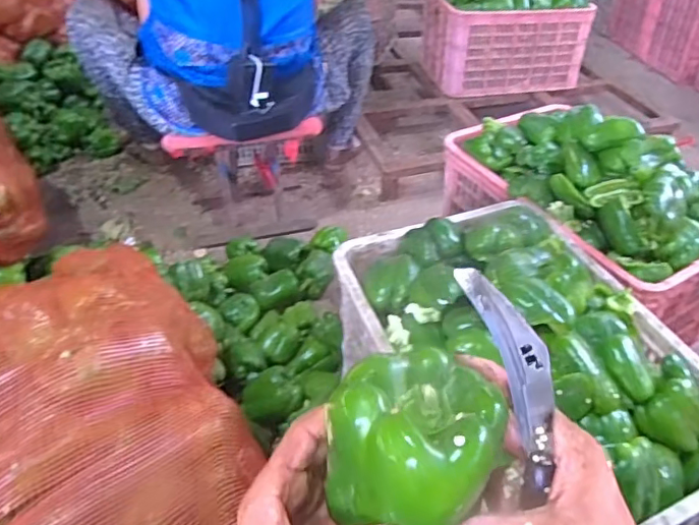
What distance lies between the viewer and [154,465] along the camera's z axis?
0.71m

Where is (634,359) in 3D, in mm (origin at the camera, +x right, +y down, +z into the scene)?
(302, 103, 576)

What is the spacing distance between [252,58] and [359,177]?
598 mm

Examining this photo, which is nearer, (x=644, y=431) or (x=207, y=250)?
(x=644, y=431)

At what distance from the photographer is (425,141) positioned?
1.78 m

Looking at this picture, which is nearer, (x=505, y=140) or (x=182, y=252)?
(x=505, y=140)

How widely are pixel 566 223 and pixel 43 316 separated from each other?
0.74 meters

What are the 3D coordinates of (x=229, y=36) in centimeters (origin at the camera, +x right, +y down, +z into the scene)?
(-21.4, -41.7, 106.9)

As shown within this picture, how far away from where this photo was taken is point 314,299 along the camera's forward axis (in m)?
1.25

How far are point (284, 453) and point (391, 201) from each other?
4.100 feet

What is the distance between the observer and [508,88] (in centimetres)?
166.2

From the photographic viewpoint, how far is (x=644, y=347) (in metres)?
0.71

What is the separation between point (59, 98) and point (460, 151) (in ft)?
4.15

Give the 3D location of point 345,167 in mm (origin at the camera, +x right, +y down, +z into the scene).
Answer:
(-5, -272, 1626)

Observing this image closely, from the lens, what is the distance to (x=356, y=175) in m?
1.62

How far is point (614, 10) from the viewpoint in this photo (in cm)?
198.7

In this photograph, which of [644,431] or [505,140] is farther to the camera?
[505,140]

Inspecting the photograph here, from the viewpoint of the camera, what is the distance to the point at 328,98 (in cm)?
128.6

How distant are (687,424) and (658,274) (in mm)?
282

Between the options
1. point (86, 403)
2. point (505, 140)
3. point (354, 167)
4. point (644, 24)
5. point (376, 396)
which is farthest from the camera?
point (644, 24)

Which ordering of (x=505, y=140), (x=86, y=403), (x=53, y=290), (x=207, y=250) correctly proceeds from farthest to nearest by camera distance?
(x=207, y=250) > (x=505, y=140) > (x=53, y=290) > (x=86, y=403)

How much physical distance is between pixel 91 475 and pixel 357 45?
1.09 m

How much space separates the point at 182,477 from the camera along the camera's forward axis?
71.2 cm
